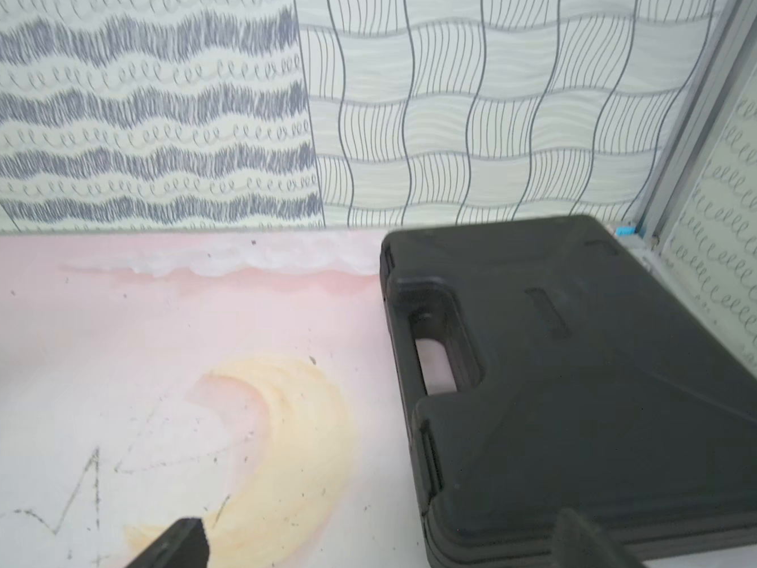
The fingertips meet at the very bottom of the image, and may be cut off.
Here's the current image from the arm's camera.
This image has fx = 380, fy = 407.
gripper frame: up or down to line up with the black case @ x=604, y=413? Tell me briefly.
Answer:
It's down.
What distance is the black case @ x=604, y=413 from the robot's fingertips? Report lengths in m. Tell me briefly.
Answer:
I'd put it at 0.148 m.
